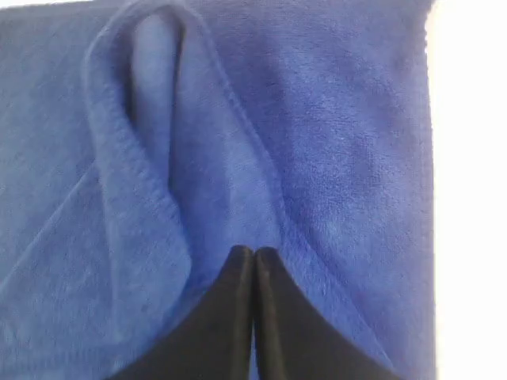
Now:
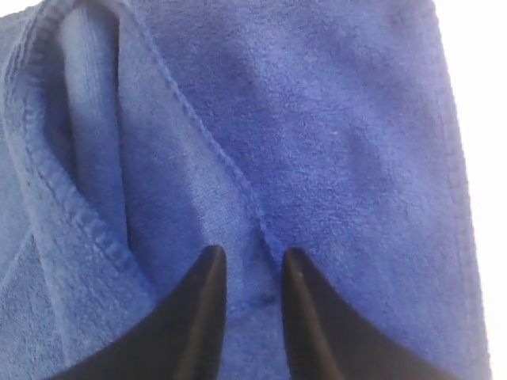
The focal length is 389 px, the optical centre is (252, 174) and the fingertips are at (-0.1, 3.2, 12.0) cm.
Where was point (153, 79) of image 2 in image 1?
[207, 76]
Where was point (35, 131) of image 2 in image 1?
[114, 105]
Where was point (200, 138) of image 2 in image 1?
[240, 125]
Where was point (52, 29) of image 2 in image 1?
[130, 26]
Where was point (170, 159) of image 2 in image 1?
[211, 138]
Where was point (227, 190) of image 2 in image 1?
[253, 168]
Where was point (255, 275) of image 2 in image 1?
[267, 233]
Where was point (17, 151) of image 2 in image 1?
[99, 118]
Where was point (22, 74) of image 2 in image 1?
[105, 58]
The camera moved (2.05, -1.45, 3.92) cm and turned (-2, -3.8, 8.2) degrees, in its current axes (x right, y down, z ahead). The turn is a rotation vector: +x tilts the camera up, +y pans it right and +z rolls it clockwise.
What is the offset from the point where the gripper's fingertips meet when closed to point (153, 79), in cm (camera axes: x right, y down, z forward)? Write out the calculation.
Match in image 1: (207, 76)
Lens distortion: small
Without the rotation = (207, 76) rotated by (2, 3.8, -8.2) degrees = (218, 68)
Shift in x = 218 - 153 = 65 px
Pixels from centre = 218 - 252 = -34 px
Depth = (focal length * move right - pixels from centre * move ahead) / shift = (389 * 2.05 - (-34) * 3.92) / 65 = (797.45 - (-133.28)) / 65 = 930.73 / 65 = 14.3 cm
Right of the camera = (x - centre x) * depth / focal length = (153 - 252) * 14.3 / 389 = -3.6 cm
Down from the camera = (y - centre y) * depth / focal length = (79 - 174) * 14.3 / 389 = -3.5 cm
From the fingertips = (right, down, depth) - fingertips = (-3.6, -3.5, 14.3) - (-0.1, 3.2, 12.0) = (-3.5, -6.7, 2.3) cm
Between the fingers? no
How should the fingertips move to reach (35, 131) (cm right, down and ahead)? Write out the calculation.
Match in image 1: (114, 105)
Lens distortion: small
Without the rotation = (114, 105) rotated by (2, 3.8, -8.2) degrees = (132, 111)
Shift in x = 132 - 35 = 97 px
Pixels from centre = 132 - 252 = -120 px
Depth = (focal length * move right - pixels from centre * move ahead) / shift = (389 * 2.05 - (-120) * 3.92) / 97 = (797.45 - (-470.4)) / 97 = 1267.85 / 97 = 13.1 cm
Right of the camera = (x - centre x) * depth / focal length = (35 - 252) * 13.1 / 389 = -7.3 cm
Down from the camera = (y - centre y) * depth / focal length = (131 - 174) * 13.1 / 389 = -1.4 cm
From the fingertips = (right, down, depth) - fingertips = (-7.3, -1.4, 13.1) - (-0.1, 3.2, 12.0) = (-7.2, -4.6, 1.1) cm
Between the fingers? no
